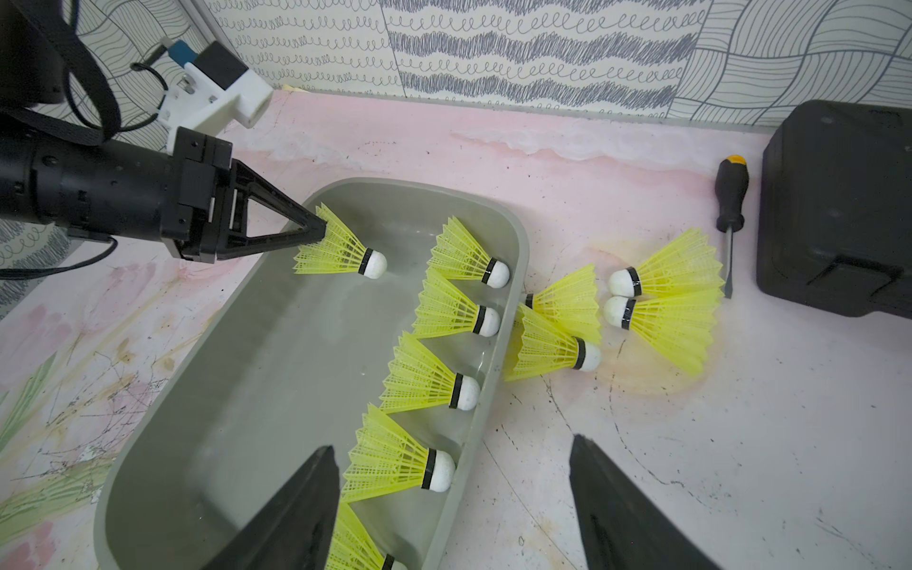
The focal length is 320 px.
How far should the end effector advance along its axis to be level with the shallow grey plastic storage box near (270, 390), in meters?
Roughly 0.172 m.
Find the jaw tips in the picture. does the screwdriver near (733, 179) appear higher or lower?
Higher.
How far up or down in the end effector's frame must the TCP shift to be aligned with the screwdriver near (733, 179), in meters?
0.028 m up.
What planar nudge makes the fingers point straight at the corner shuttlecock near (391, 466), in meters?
0.044 m to the left and 0.123 m down.
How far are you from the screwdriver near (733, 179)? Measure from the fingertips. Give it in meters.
Roughly 0.393 m.
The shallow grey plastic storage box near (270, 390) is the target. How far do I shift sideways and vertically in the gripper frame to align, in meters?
0.180 m to the left and 0.145 m down.
